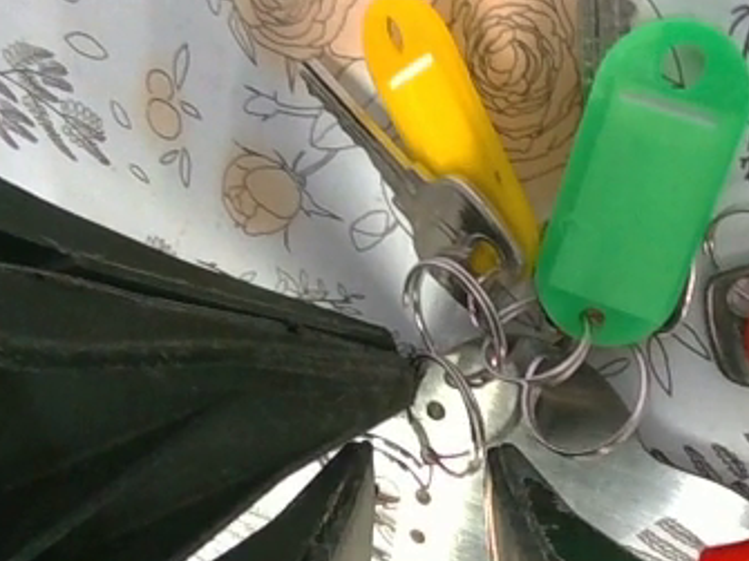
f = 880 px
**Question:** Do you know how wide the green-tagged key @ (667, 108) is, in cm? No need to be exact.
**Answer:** Around 2 centimeters

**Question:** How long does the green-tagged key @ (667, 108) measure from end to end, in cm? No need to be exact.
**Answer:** Around 5 centimeters

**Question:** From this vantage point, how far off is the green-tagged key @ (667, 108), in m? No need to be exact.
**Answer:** Around 0.12 meters

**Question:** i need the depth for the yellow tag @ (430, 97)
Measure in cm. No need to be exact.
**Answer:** Around 13 centimeters

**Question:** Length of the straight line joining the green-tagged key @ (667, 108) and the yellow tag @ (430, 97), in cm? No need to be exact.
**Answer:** Around 4 centimeters

